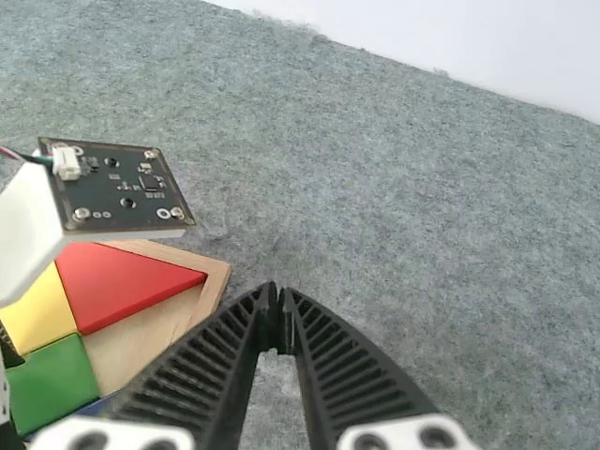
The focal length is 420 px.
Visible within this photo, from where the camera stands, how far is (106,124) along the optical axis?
30.5 centimetres

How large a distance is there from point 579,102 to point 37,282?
0.42 metres

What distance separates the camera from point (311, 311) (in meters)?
0.12

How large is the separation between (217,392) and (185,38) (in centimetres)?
34.9

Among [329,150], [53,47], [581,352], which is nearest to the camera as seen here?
[581,352]

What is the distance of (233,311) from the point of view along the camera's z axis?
116 millimetres

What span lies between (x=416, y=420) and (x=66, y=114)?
12.65 inches

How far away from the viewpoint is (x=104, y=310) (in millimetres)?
225

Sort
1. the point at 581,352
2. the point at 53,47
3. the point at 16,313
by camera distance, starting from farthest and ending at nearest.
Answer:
the point at 53,47
the point at 581,352
the point at 16,313

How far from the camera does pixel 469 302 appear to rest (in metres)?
0.26

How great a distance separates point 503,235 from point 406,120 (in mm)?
118

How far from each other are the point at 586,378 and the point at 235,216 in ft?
0.75

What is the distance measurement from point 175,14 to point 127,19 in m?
0.04

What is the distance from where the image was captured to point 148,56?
347 mm

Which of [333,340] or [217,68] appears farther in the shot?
[217,68]

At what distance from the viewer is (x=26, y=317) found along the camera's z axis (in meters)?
0.22

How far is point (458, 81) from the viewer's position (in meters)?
0.37

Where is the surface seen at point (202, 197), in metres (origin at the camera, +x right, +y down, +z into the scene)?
(-0.071, -0.019, 0.281)

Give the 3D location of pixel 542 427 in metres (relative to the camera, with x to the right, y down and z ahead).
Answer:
(0.124, 0.108, 0.226)

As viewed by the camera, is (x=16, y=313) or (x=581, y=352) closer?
(x=16, y=313)

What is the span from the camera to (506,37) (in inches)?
13.35

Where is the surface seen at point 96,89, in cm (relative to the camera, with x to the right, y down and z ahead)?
(-16.2, -10.3, 32.2)
